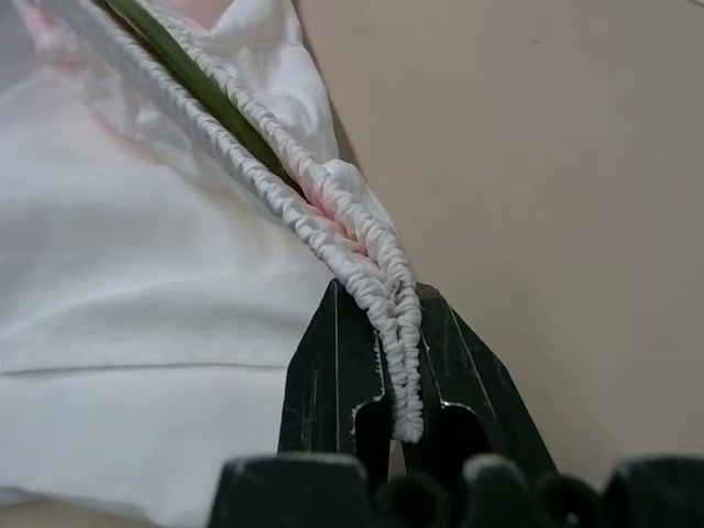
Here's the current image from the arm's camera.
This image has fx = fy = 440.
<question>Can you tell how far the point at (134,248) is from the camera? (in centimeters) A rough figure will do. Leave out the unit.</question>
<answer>14</answer>
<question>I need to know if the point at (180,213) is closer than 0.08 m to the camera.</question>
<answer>no</answer>
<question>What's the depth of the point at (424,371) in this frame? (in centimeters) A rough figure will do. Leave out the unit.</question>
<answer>6</answer>
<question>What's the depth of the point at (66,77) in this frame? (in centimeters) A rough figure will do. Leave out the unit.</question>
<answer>18</answer>
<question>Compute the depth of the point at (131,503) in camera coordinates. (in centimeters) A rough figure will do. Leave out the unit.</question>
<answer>12</answer>
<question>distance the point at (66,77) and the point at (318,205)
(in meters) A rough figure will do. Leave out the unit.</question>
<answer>0.16</answer>
